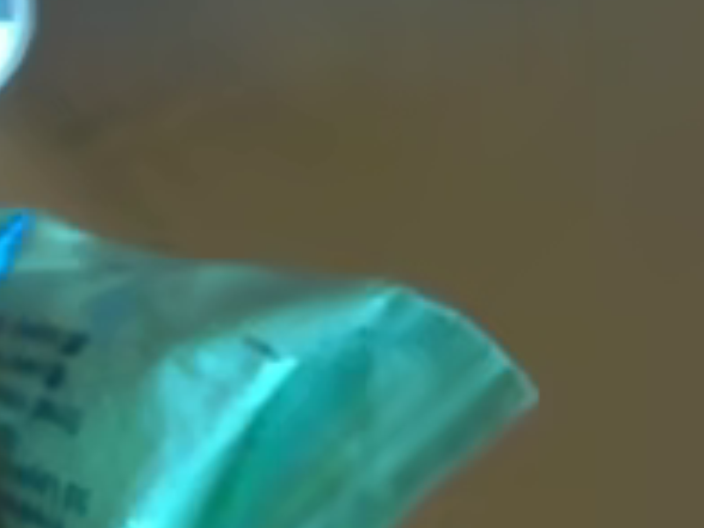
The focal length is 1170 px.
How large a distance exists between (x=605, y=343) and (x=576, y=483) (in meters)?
0.077

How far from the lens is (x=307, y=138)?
0.378 meters

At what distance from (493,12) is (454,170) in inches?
2.30

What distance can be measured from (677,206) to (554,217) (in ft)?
0.114

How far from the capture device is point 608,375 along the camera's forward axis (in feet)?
1.320

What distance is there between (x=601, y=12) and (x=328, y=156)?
0.102 m

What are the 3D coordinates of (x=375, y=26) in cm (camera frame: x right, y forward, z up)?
(0.5, 34.1, 6.8)

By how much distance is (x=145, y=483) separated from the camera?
77 mm

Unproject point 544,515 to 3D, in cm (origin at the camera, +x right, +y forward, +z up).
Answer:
(7.1, 46.9, -9.7)

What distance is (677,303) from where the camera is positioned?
1.217 ft

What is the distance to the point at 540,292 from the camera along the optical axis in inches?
15.28

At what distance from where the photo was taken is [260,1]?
34.8 centimetres

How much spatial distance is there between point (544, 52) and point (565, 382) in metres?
0.131

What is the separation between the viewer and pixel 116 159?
1.369ft

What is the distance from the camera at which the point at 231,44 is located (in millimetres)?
363

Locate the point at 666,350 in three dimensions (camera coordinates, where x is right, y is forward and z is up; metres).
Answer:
(0.095, 0.386, -0.027)

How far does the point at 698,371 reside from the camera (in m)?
0.388
